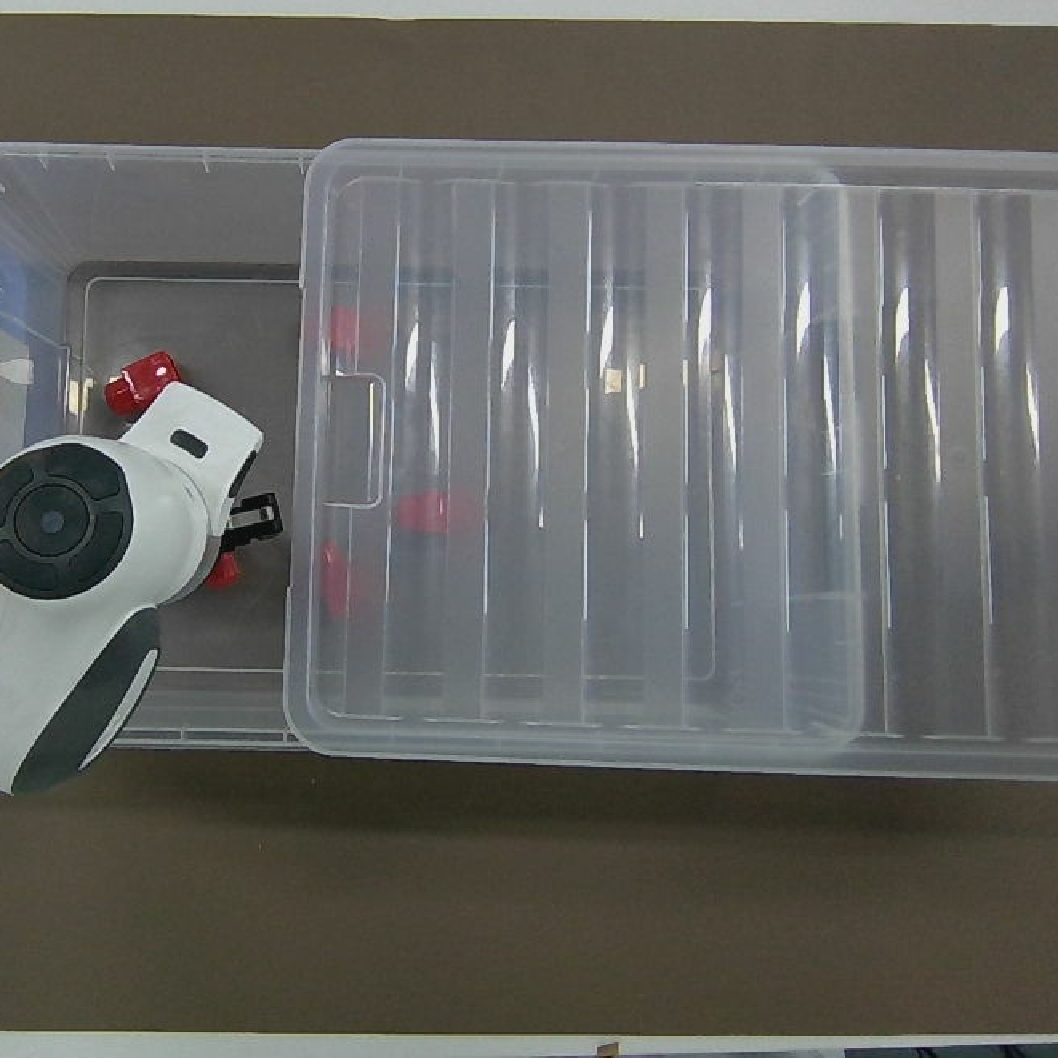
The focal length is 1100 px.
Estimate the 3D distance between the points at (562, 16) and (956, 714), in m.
0.605
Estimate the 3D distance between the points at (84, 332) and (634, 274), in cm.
43.4
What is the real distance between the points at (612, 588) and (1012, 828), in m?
0.418
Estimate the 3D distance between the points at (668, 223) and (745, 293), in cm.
6.6
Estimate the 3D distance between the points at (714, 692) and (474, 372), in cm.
24.5
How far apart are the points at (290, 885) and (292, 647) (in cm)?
25.4
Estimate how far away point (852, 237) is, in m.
0.700
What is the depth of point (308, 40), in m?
0.894
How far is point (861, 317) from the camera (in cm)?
69.2
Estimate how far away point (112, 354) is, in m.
0.872
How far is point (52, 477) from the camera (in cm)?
48.1
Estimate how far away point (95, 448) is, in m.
0.497
